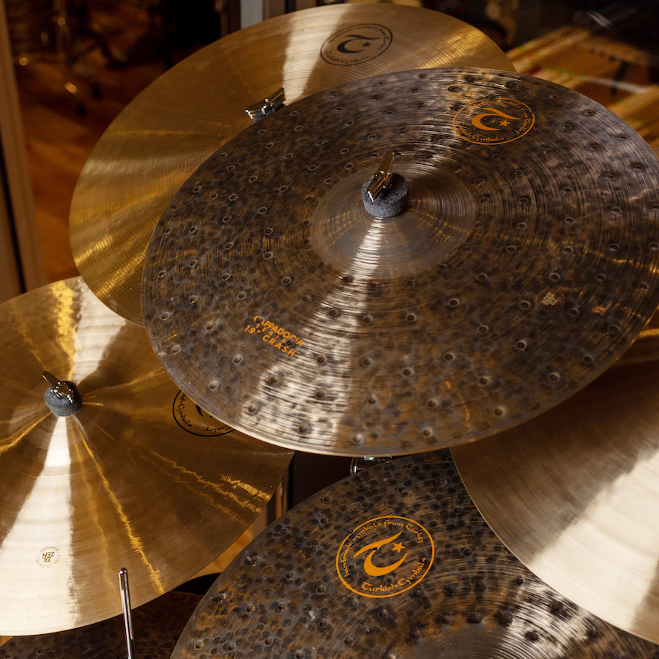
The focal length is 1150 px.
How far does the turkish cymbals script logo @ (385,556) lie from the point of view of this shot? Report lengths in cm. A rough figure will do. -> 92
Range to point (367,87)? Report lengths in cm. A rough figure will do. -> 99
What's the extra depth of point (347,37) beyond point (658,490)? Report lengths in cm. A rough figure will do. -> 33
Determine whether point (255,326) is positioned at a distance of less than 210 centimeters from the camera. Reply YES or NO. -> YES
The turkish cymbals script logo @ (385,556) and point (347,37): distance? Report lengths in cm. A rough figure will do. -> 55
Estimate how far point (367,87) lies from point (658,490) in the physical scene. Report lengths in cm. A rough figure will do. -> 41
